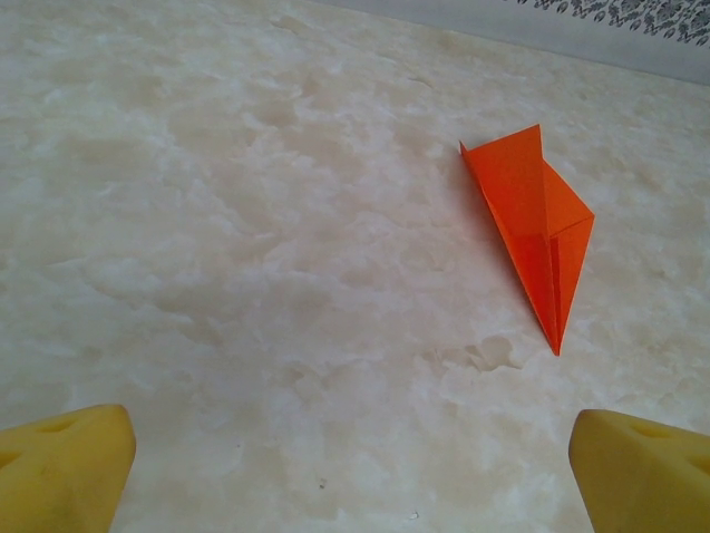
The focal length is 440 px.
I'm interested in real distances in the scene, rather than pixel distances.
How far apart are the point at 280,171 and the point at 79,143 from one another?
0.503ft

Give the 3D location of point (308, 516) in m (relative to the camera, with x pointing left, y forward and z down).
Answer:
(0.026, 0.242, 0.140)

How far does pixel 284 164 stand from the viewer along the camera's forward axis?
0.371 metres

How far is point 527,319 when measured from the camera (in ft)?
1.156

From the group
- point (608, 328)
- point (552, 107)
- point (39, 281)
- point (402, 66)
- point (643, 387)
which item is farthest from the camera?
point (552, 107)

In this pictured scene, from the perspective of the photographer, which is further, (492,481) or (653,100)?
(653,100)

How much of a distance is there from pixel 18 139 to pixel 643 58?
0.778m

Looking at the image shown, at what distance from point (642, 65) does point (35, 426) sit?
2.700 ft

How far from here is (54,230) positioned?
28.9 cm

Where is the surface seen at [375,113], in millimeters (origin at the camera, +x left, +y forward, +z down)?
(-20, 434, -151)

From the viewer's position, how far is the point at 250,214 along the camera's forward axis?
33.6 cm

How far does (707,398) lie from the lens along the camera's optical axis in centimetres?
35.7

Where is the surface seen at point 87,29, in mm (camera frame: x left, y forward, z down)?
(245, 394, -217)

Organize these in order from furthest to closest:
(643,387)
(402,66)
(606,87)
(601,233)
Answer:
(606,87) → (402,66) → (601,233) → (643,387)

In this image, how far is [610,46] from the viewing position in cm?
62.5

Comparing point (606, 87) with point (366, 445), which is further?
point (606, 87)

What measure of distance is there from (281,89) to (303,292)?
21.7 centimetres

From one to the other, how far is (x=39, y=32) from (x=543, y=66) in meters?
0.556

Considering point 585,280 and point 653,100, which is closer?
point 585,280

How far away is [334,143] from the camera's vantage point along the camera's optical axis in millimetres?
398

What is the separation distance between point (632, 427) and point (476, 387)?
0.237 meters

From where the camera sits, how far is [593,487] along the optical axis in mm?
87

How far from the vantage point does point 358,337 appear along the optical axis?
1.006 ft
